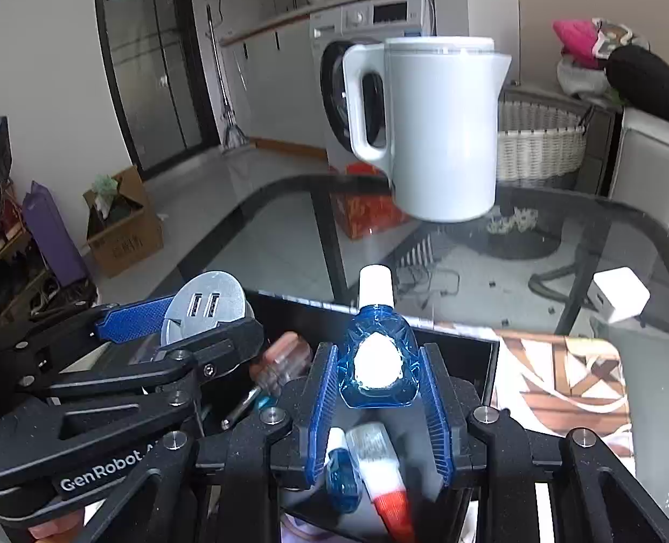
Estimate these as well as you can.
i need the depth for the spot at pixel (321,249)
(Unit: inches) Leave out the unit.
15.6
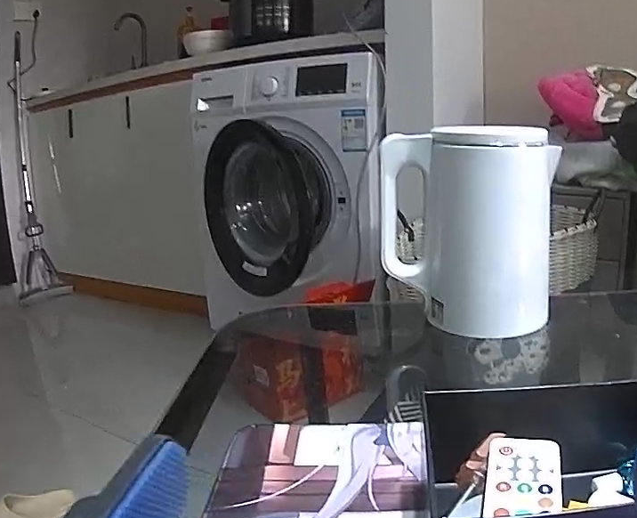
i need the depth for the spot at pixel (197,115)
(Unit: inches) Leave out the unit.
63.1
